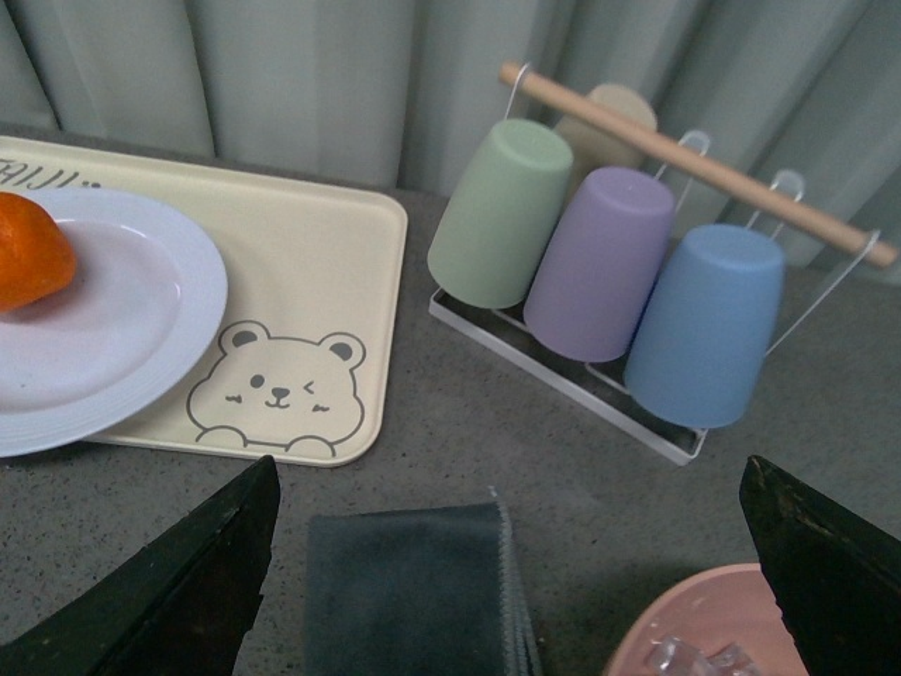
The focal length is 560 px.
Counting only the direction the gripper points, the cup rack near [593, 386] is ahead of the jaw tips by 27 centimeters.
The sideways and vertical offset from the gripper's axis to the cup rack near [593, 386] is 10 centimeters right and 17 centimeters down.
